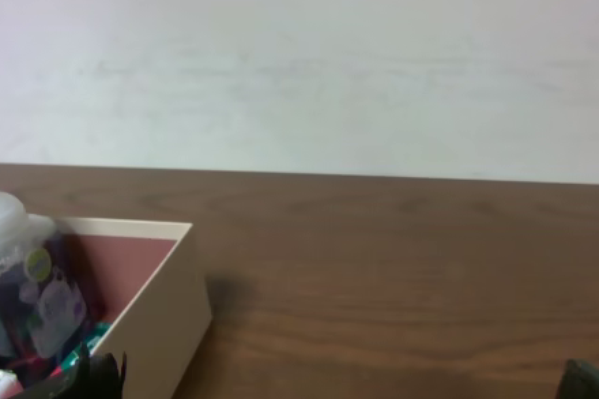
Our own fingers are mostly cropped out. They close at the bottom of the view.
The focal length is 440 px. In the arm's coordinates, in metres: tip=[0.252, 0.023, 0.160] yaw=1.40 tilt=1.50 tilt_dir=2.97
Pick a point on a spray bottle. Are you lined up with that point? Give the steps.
Spray bottle: at (4, 273)
Where the gripper would land, going straight down: below the picture
Error right in the picture ≈ -0.212 m
Error up in the picture ≈ 0.160 m
Picture right, in the arm's axes = (cos(yaw), sin(yaw)) = (cos(1.40), sin(1.40)) = (0.170, 0.985)
Picture up, in the arm's axes = (-sin(yaw), cos(yaw)) = (-0.985, 0.170)
Move = error right × picture right + error up × picture up = -0.212 × (0.170, 0.985) + 0.160 × (-0.985, 0.170) = (-0.194, -0.182) m
Target = tip + move = (0.252, 0.023) + (-0.194, -0.182) = (0.058, -0.159) m
Distance to move = √((-0.194)² + (-0.182)²) = 0.266 m
Lined up (within 0.02 m)? 0.266 ≥ 0.02, so no
